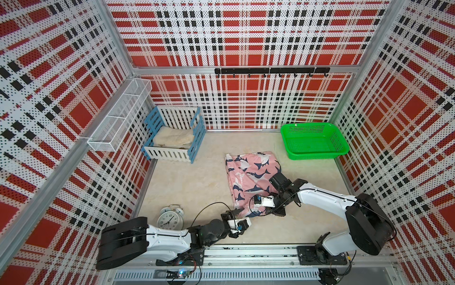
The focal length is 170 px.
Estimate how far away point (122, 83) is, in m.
0.856
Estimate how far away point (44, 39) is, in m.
0.514
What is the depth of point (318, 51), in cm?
85.9
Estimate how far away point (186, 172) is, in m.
1.034
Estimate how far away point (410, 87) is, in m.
0.672
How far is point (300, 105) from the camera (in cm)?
113.9
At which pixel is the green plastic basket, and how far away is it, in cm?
(311, 141), 119.5 cm
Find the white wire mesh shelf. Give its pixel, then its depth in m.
(109, 133), 0.705 m
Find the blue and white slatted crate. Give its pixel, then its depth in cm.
(174, 132), 117.5 cm
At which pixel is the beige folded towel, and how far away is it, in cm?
(165, 136), 114.0 cm
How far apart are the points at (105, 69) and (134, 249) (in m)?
0.740
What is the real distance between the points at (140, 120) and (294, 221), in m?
1.013
